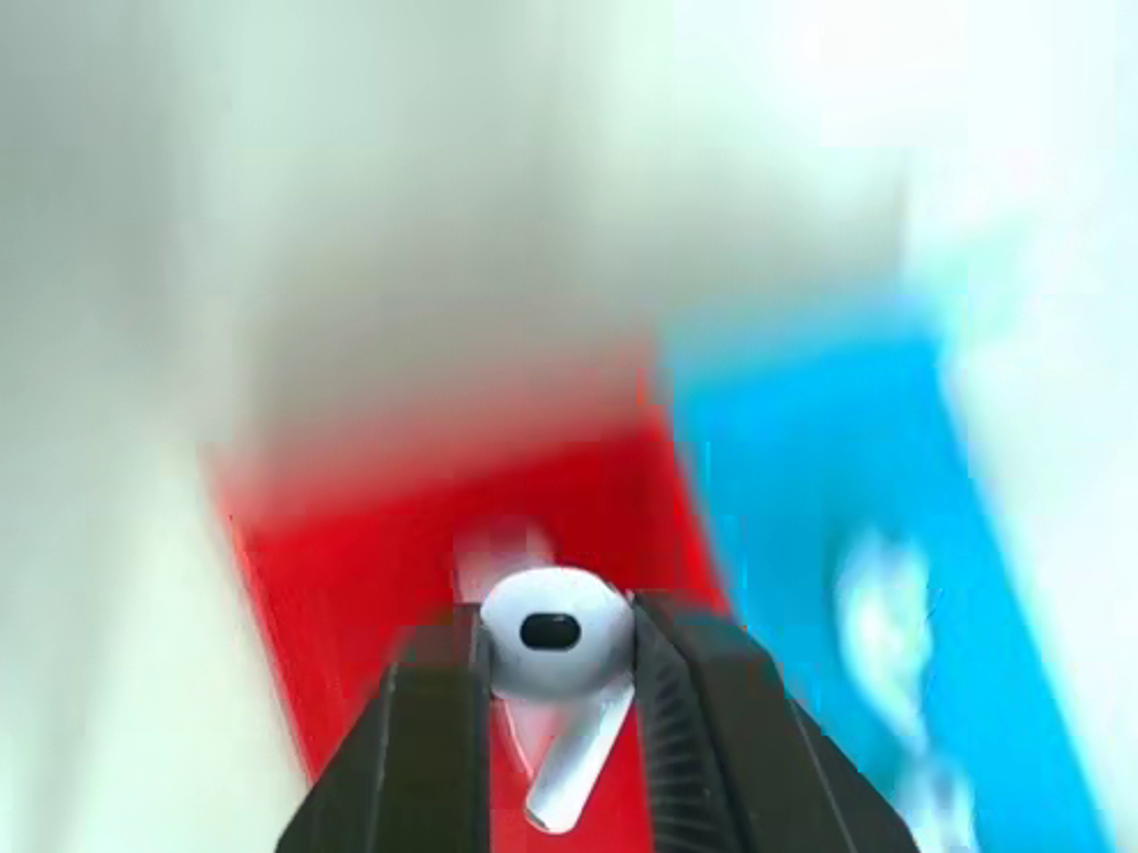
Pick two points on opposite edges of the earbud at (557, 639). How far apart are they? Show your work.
Physical size: about 1.5 cm
Opposite edges: (557, 566), (557, 700)
Size in the image = 700 - 566 = 134 px
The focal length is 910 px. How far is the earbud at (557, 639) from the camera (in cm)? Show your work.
Depth = focal length * physical size / size in the image = 910 * 1.5 / 134 = 10.2 cm
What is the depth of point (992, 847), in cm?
20.1
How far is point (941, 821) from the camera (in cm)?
19.9
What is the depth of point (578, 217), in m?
0.217
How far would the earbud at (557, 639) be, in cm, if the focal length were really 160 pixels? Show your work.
Depth = focal length * physical size / size in the image = 160 * 1.5 / 134 = 1.8 cm
